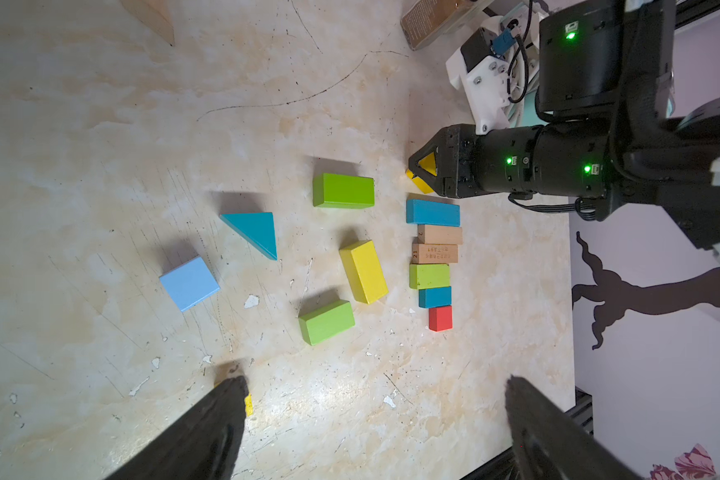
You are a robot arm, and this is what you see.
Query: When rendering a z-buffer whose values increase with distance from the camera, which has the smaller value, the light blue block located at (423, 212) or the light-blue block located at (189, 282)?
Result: The light-blue block.
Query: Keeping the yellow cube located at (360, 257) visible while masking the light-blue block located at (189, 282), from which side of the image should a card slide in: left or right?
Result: Left.
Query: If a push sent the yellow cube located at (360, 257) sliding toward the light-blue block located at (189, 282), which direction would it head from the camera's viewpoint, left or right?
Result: Left.
